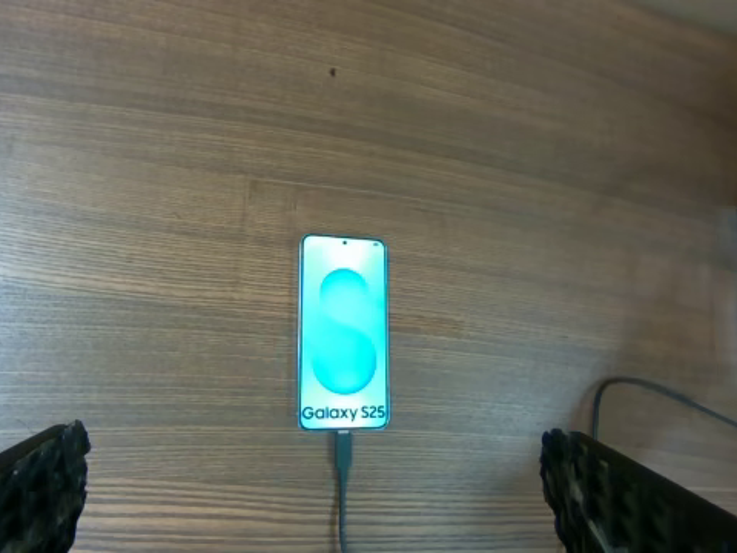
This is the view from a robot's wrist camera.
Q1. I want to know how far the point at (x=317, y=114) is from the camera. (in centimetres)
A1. 40.8

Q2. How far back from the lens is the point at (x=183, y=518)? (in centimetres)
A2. 31.8

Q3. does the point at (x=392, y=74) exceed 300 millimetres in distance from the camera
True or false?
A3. true

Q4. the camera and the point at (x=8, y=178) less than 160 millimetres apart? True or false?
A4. false

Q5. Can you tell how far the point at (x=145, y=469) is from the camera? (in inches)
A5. 12.4

